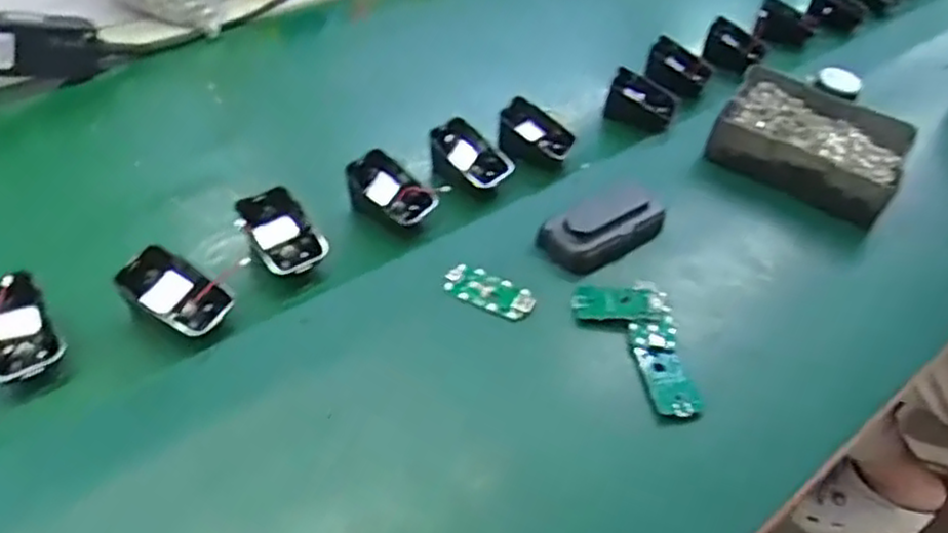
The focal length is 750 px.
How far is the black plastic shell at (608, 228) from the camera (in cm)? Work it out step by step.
Endpoints: (549, 258), (654, 198)
Real size ≈ 9.3 cm
Apparent size = √((654 - 549)² + (258 - 198)²) = 121 px
Depth = focal length · real size / apparent size = 750 · 9.3 / 121 = 57.6 cm
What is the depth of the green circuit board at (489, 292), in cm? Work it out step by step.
Endpoints: (445, 273), (532, 309)
Real size ≈ 6.7 cm
Apparent size = √((532 - 445)² + (309 - 273)²) = 94 px
Depth = focal length · real size / apparent size = 750 · 6.7 / 94 = 53.5 cm
